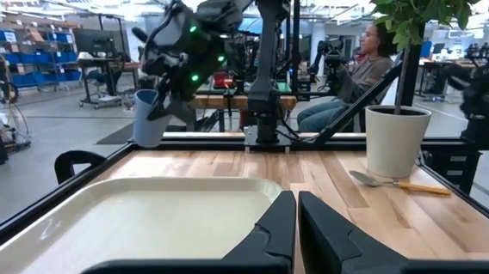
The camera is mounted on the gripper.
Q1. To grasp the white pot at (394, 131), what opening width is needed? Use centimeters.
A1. 10.9 cm

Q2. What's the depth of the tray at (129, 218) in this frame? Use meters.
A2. 0.445 m

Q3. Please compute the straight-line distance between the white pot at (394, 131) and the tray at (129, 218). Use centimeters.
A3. 51.4 cm

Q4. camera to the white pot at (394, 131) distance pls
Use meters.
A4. 0.566 m

